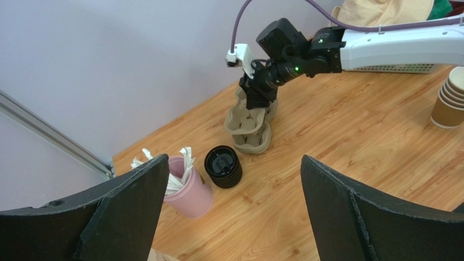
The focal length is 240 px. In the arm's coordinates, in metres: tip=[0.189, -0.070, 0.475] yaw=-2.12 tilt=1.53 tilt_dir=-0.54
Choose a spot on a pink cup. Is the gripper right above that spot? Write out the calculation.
Pink cup: pixel (190, 200)
Spot straight below the gripper: below the image
Gap right in the image ≈ -0.209 m
Gap up in the image ≈ 0.137 m
Image right, in the arm's axes = (cos(yaw), sin(yaw)) = (cos(-2.12), sin(-2.12)) = (-0.522, -0.853)
Image up, in the arm's axes = (-sin(yaw), cos(yaw)) = (0.853, -0.522)
Move = gap right · image right + gap up · image up = -0.209 · (-0.522, -0.853) + 0.137 · (0.853, -0.522) = (0.226, 0.107) m
New position = tip + move = (0.189, -0.070) + (0.226, 0.107) = (0.415, 0.037) m
Length of the move = √(0.226² + 0.107²) = 0.250 m
Lined up (within 0.02 m)? 0.250 ≥ 0.02, so no
